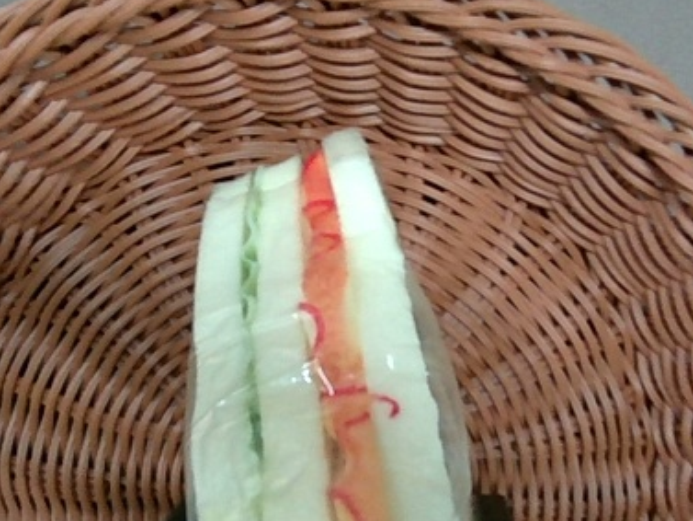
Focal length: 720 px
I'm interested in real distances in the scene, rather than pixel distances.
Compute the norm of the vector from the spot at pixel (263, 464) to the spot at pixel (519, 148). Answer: 0.12 m.
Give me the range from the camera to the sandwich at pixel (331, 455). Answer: 0.13 m.
